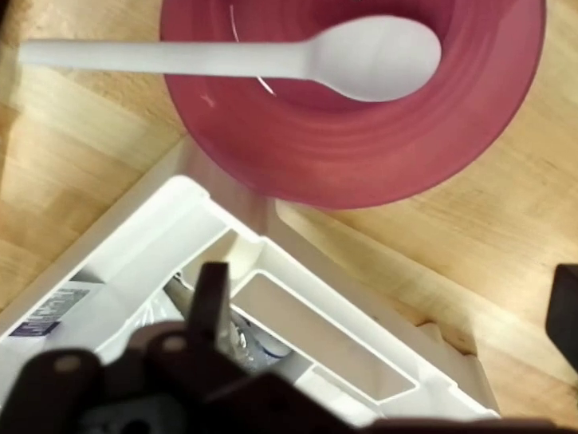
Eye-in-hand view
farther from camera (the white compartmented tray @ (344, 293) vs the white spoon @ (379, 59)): the white compartmented tray
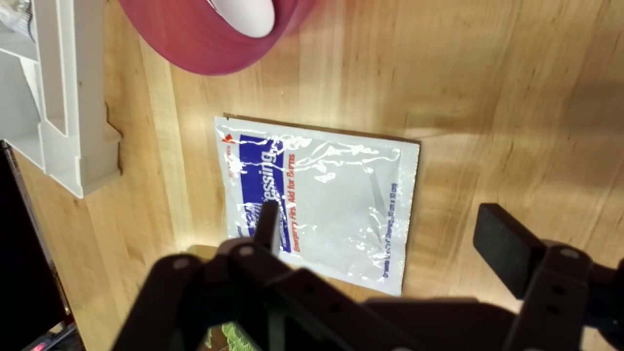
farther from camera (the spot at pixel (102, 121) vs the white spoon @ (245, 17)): the spot at pixel (102, 121)
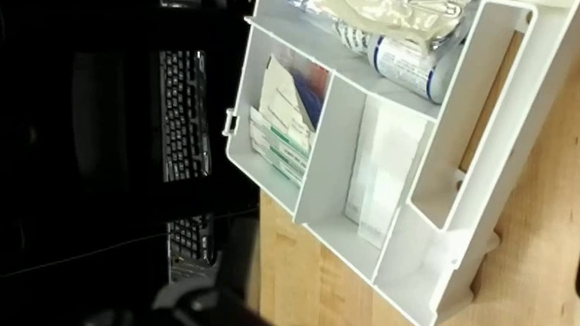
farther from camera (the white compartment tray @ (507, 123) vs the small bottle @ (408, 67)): the small bottle
